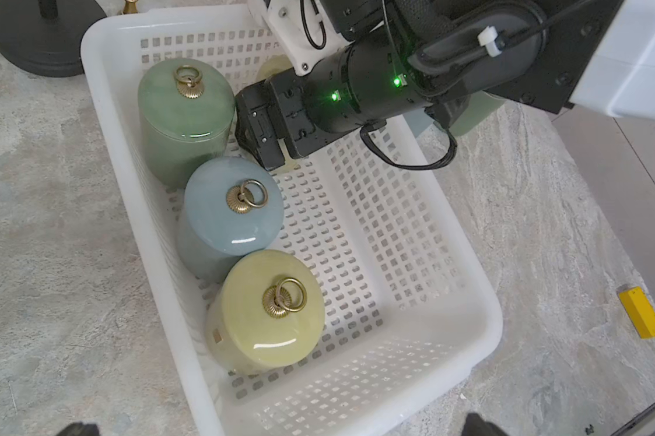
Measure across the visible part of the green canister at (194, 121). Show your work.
Real size ~ 7.6 cm
Edges: (141, 127), (232, 117)
Apparent size = sqrt((232 - 141)**2 + (127 - 117)**2) = 92 px
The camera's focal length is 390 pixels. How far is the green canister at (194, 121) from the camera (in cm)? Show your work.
Depth = focal length * real size / apparent size = 390 * 7.6 / 92 = 32.2 cm
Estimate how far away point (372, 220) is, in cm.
41.9
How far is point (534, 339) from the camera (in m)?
0.464
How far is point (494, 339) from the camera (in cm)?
31.7
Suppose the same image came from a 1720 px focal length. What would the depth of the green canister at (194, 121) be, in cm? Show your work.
Depth = focal length * real size / apparent size = 1720 * 7.6 / 92 = 142.1 cm
